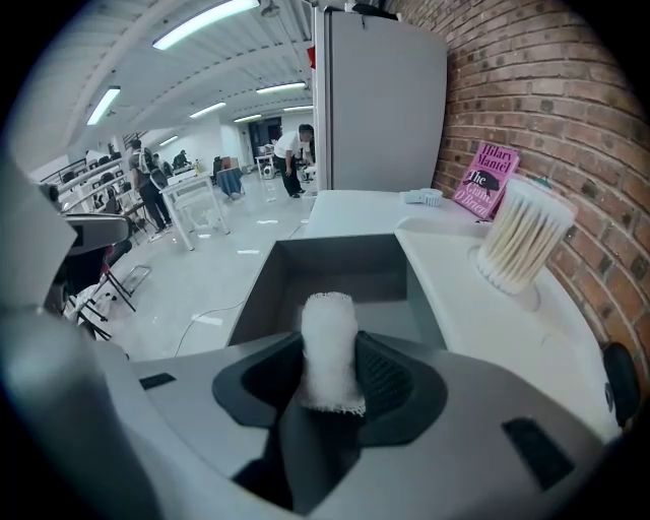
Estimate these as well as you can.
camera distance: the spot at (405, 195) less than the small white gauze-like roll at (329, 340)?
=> No.
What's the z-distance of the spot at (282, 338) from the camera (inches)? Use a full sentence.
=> The spot at (282, 338) has a depth from the camera of 3.6 in.
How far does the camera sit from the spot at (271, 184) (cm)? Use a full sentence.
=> In this image, the depth of the spot at (271, 184) is roughly 376.0 cm.
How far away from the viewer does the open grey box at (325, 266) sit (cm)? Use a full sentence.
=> Seen from the camera, the open grey box at (325, 266) lies at a depth of 16.6 cm.
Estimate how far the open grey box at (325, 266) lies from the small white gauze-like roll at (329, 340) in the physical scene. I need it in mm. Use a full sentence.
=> A string stretched from the small white gauze-like roll at (329, 340) to the open grey box at (325, 266) would measure 84 mm.
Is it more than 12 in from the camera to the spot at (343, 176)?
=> Yes.
